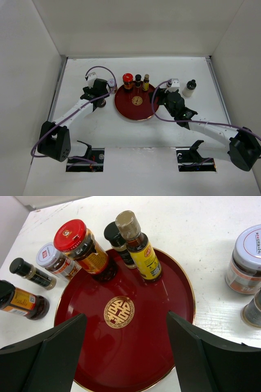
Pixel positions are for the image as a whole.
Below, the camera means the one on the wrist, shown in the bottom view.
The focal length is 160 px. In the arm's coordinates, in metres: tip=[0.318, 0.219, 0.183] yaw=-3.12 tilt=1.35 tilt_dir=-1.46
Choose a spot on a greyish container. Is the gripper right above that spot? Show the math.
Greyish container: at (252, 312)
Spot straight below the gripper: (163, 343)
Gap right in the picture ≈ 0.133 m
Gap up in the picture ≈ 0.022 m
Picture right, in the arm's axes = (cos(yaw), sin(yaw)) = (cos(-3.12), sin(-3.12)) = (-1.000, -0.022)
Picture up, in the arm's axes = (-sin(yaw), cos(yaw)) = (0.022, -1.000)
Move = gap right · picture right + gap up · picture up = 0.133 · (-1.000, -0.022) + 0.022 · (0.022, -1.000) = (-0.133, -0.025) m
New position = tip + move = (0.318, 0.219) + (-0.133, -0.025) = (0.185, 0.194) m
Distance to move = √((-0.133)² + (-0.025)²) = 0.135 m
Lined up (within 0.02 m)? 0.135 ≥ 0.02, so no
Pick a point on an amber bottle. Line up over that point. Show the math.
Amber bottle: at (138, 244)
Spot straight below the gripper: (163, 343)
Gap right in the picture ≈ 0.001 m
Gap up in the picture ≈ 0.124 m
Picture right, in the arm's axes = (cos(yaw), sin(yaw)) = (cos(-3.12), sin(-3.12)) = (-1.000, -0.022)
Picture up, in the arm's axes = (-sin(yaw), cos(yaw)) = (0.022, -1.000)
Move = gap right · picture right + gap up · picture up = 0.001 · (-1.000, -0.022) + 0.124 · (0.022, -1.000) = (0.002, -0.124) m
New position = tip + move = (0.318, 0.219) + (0.002, -0.124) = (0.320, 0.095) m
Distance to move = √(0.002² + (-0.124)²) = 0.124 m
Lined up before the move (within 0.02 m)? 0.124 ≥ 0.02, so no
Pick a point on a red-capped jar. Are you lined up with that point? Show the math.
Red-capped jar: at (75, 241)
Spot straight below the gripper: (163, 343)
Gap right in the picture ≈ -0.097 m
Gap up in the picture ≈ 0.144 m
Picture right, in the arm's axes = (cos(yaw), sin(yaw)) = (cos(-3.12), sin(-3.12)) = (-1.000, -0.022)
Picture up, in the arm's axes = (-sin(yaw), cos(yaw)) = (0.022, -1.000)
Move = gap right · picture right + gap up · picture up = -0.097 · (-1.000, -0.022) + 0.144 · (0.022, -1.000) = (0.100, -0.142) m
New position = tip + move = (0.318, 0.219) + (0.100, -0.142) = (0.418, 0.077) m
Distance to move = √(0.100² + (-0.142)²) = 0.174 m
Lined up (within 0.02 m)? 0.174 ≥ 0.02, so no
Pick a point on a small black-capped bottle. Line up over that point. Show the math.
Small black-capped bottle: at (116, 238)
Spot straight below the gripper: (163, 343)
Gap right in the picture ≈ -0.042 m
Gap up in the picture ≈ 0.162 m
Picture right, in the arm's axes = (cos(yaw), sin(yaw)) = (cos(-3.12), sin(-3.12)) = (-1.000, -0.022)
Picture up, in the arm's axes = (-sin(yaw), cos(yaw)) = (0.022, -1.000)
Move = gap right · picture right + gap up · picture up = -0.042 · (-1.000, -0.022) + 0.162 · (0.022, -1.000) = (0.046, -0.161) m
New position = tip + move = (0.318, 0.219) + (0.046, -0.161) = (0.364, 0.058) m
Distance to move = √(0.046² + (-0.161)²) = 0.167 m
Lined up before the move (within 0.02 m)? 0.167 ≥ 0.02, so no
